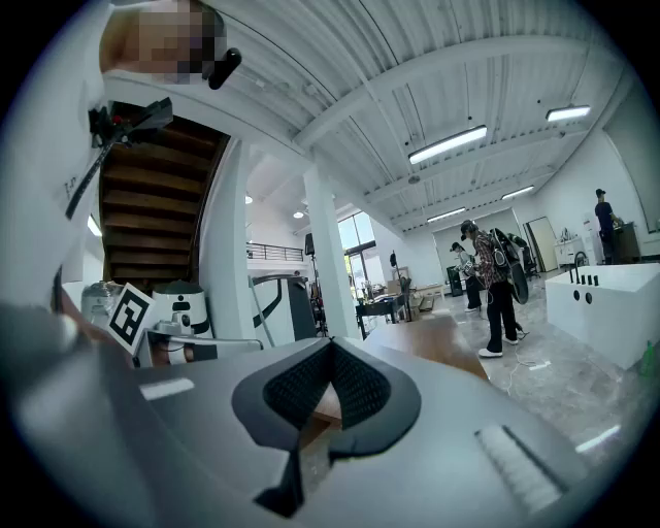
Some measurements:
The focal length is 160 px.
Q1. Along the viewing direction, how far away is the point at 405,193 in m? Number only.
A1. 3.14

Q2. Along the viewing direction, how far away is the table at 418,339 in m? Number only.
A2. 0.76

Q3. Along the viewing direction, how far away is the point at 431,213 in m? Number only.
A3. 3.77

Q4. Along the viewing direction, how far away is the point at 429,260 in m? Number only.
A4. 4.78

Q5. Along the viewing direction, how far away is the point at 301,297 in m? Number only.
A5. 1.63

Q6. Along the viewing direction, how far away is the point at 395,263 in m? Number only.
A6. 3.21

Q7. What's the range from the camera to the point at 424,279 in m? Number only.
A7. 4.88

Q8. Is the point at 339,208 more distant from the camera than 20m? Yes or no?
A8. no

